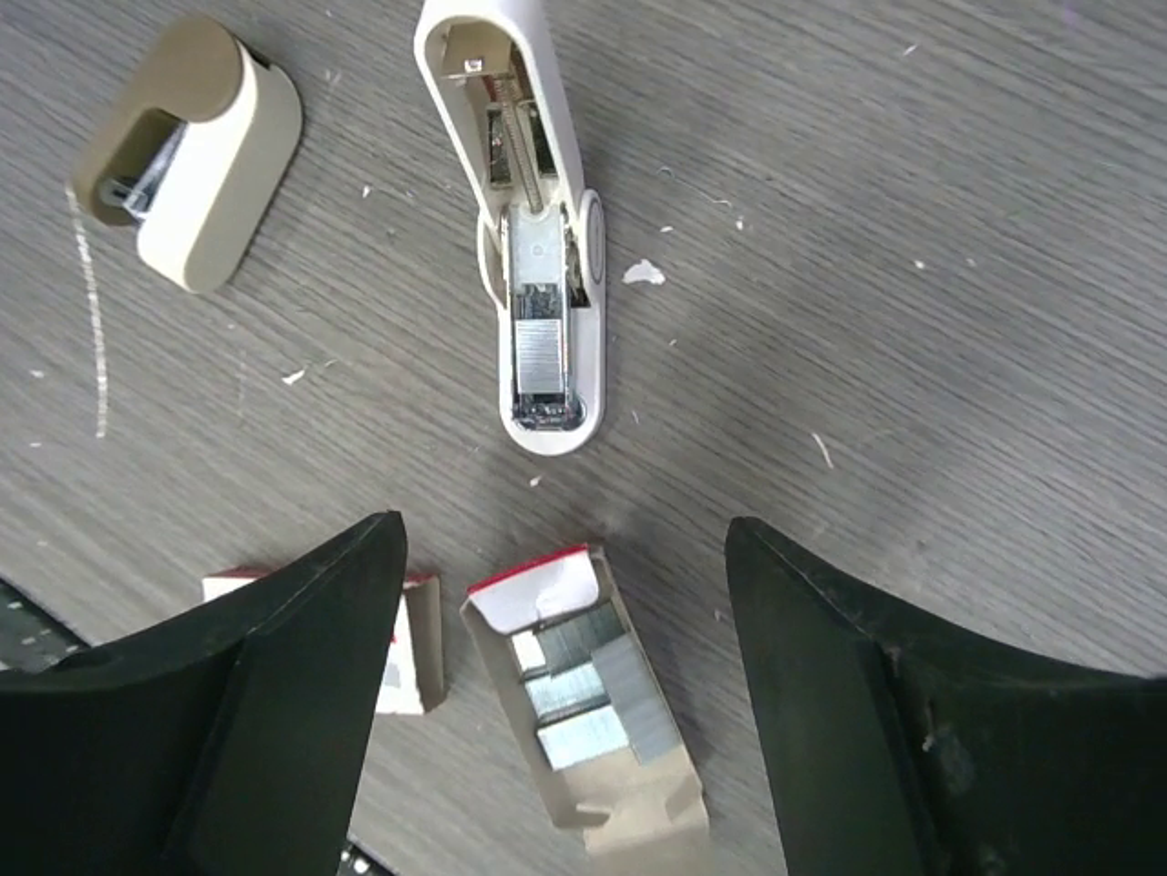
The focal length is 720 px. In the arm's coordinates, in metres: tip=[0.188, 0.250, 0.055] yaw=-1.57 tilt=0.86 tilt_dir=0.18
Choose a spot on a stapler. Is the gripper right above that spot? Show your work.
Stapler: at (484, 53)
Going straight down, the gripper lands at: (600, 506)
Offset right in the picture ~ -0.009 m
Offset up in the picture ~ 0.089 m
Picture right, in the arm's axes = (cos(yaw), sin(yaw)) = (cos(-1.57), sin(-1.57)) = (0.001, -1.000)
Picture up, in the arm's axes = (-sin(yaw), cos(yaw)) = (1.000, 0.001)
Move = offset right * picture right + offset up * picture up = -0.009 * (0.001, -1.000) + 0.089 * (1.000, 0.001) = (0.089, 0.009) m
Target = tip + move = (0.188, 0.250) + (0.089, 0.009) = (0.277, 0.259) m
Length of the move = sqrt(0.089**2 + 0.009**2) = 0.089 m
Lined up (within 0.02 m)? 0.089 >= 0.02, so no
